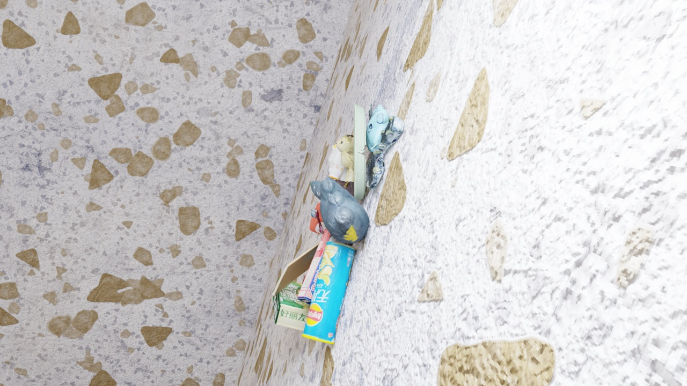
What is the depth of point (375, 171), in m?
1.045
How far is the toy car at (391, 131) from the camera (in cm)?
102.8
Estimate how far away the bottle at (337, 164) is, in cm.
151.1
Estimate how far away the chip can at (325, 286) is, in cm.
106.8
